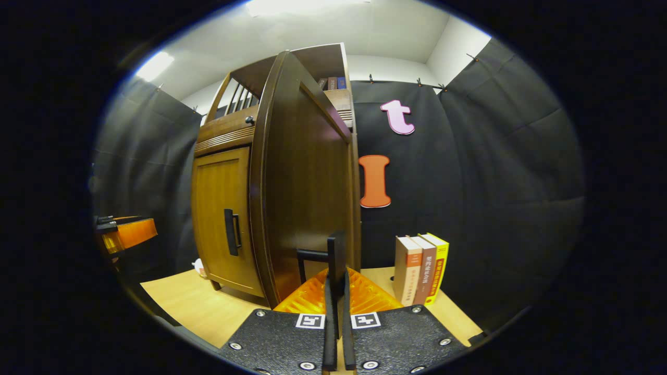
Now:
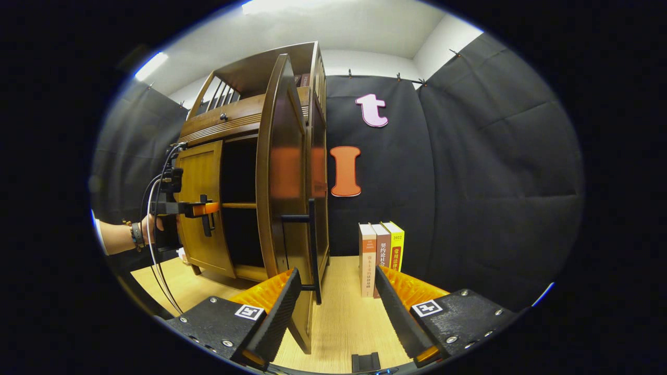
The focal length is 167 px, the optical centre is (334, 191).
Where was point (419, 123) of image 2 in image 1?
[444, 130]
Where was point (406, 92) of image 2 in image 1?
[429, 98]
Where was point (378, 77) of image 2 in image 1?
[399, 83]
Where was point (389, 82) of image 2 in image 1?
[411, 87]
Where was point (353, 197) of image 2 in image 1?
[382, 207]
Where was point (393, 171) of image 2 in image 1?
[422, 180]
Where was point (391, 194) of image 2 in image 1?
[421, 204]
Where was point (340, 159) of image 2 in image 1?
[369, 169]
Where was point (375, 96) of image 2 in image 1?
[399, 102]
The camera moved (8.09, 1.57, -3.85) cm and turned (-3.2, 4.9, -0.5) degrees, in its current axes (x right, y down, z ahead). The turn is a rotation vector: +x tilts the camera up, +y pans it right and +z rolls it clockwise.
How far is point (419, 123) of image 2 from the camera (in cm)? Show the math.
In image 1: (444, 130)
Lens distortion: too large to triangulate
Estimated depth ≈ 89.2 cm
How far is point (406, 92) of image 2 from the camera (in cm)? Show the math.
In image 1: (429, 98)
Lens distortion: too large to triangulate
Estimated depth ≈ 90.9 cm
